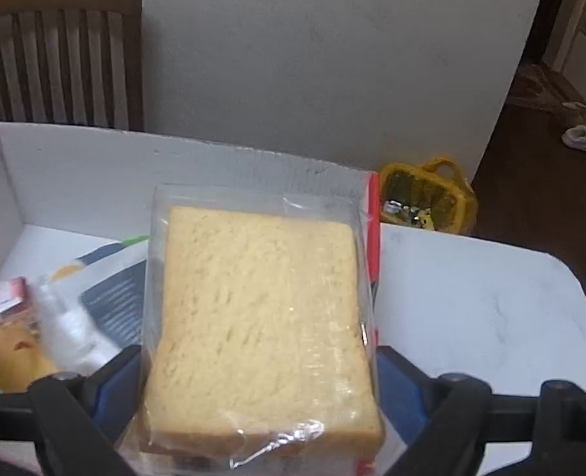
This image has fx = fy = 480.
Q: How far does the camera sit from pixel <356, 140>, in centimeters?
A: 120.6 cm
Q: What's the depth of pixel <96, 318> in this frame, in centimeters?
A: 24.2 cm
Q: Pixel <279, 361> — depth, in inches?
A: 5.1 in
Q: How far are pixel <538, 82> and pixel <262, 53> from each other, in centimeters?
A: 216.5 cm
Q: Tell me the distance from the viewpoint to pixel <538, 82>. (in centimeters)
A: 246.8 cm
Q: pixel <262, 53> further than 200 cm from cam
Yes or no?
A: no
